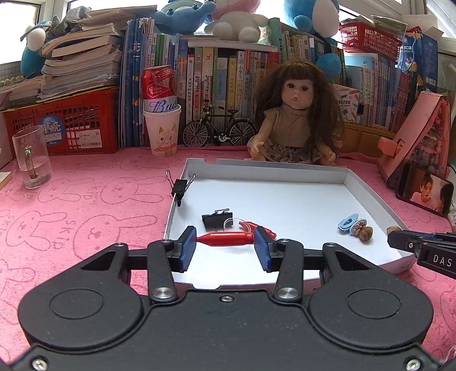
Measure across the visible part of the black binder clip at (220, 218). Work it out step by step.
True size ≈ 3.4 cm
Edge pixels: (203, 225), (232, 215)
Size in pixels = √((232 − 203)² + (225 − 215)²) = 31 px
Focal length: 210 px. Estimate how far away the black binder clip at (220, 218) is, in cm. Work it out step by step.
Depth = focal length × true size ÷ size in pixels = 210 × 3.4 ÷ 31 = 23.0 cm
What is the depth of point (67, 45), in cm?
29.4
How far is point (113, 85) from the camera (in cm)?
38.2
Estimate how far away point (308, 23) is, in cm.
40.2
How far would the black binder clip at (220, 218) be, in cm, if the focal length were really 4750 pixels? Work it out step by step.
Depth = focal length × true size ÷ size in pixels = 4750 × 3.4 ÷ 31 = 521.0 cm
